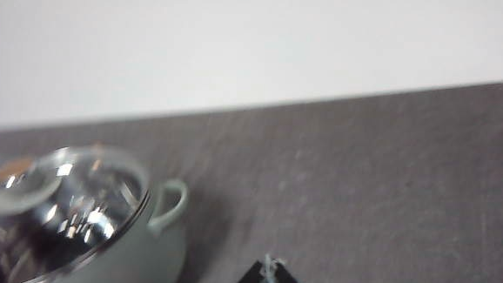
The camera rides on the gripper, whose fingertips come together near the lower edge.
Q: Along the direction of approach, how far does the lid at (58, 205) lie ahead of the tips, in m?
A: Something like 0.337 metres.
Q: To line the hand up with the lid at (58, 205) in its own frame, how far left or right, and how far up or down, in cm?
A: The gripper should go 26.4 centimetres to the left and 11.9 centimetres down.
